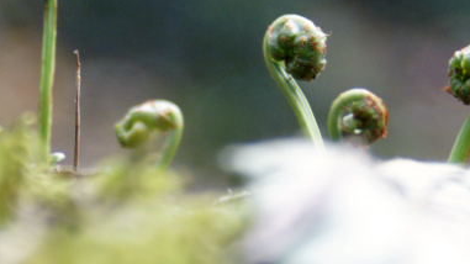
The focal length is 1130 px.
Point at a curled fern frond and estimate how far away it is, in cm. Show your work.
Position in the image: (295, 64)
Edge pixels: (288, 15), (313, 143)
Size in pixels = sqrt((313 - 288)^2 + (143 - 15)^2) = 130 px
Actual size: about 2.0 cm
Distance from the camera = focal length * actual size / size in pixels = 1130 * 2.0 / 130 = 17.4 cm
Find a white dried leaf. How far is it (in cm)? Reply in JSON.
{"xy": [405, 254], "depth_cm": 10.7}
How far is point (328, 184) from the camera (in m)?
0.111
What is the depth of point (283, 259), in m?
0.109
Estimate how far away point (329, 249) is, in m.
0.106
